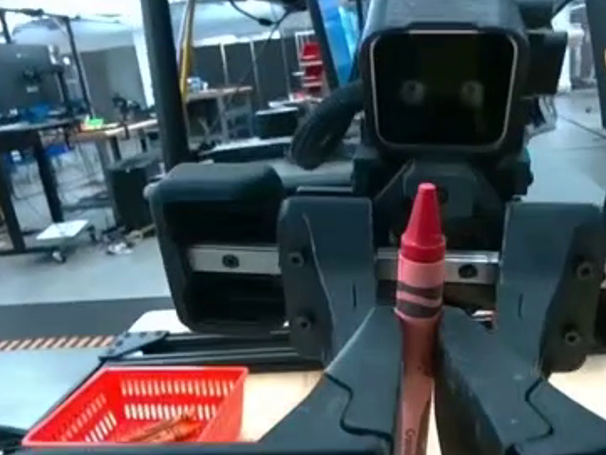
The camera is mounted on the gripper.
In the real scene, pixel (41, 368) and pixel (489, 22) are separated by 277.0 cm, point to point.
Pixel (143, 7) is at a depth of 95.2 cm.
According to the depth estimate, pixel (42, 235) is 421.1 cm from the camera.
